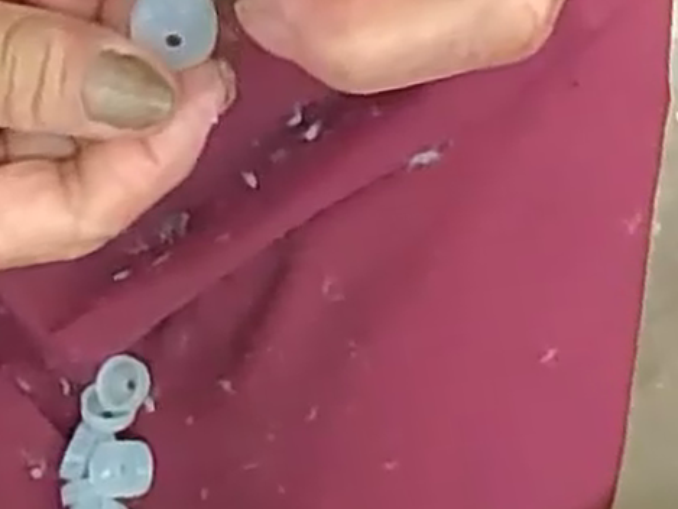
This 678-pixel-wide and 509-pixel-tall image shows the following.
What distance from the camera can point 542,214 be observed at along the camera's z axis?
0.312 metres

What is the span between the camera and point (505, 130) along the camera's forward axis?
31.1cm

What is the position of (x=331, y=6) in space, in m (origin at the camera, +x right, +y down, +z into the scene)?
(-0.001, -0.040, 0.181)

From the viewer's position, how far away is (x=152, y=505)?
0.328 m

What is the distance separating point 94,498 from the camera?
0.325 m

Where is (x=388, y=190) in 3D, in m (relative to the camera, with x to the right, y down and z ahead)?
(0.013, -0.018, 0.307)

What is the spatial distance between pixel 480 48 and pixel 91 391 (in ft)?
0.646

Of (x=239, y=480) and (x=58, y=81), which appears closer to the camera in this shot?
(x=58, y=81)

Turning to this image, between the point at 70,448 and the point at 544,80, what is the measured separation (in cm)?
17.3

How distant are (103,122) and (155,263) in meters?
0.099

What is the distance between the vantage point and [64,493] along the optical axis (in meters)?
0.334

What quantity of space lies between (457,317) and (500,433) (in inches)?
1.29

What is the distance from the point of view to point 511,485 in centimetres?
30.2

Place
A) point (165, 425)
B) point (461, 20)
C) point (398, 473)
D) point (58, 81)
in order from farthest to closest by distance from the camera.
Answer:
point (165, 425), point (398, 473), point (58, 81), point (461, 20)

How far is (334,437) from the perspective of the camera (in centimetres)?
29.5

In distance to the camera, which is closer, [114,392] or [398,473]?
[398,473]

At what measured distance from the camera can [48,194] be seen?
0.702 feet

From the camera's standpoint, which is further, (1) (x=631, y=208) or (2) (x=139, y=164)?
(1) (x=631, y=208)

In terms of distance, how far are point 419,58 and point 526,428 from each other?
0.497ft

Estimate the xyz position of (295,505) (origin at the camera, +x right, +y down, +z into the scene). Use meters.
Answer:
(-0.011, 0.066, 0.295)

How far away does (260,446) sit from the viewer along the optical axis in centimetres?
30.3

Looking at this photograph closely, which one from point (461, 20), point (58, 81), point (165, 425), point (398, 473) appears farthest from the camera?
point (165, 425)

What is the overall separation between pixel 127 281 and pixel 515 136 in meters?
0.114
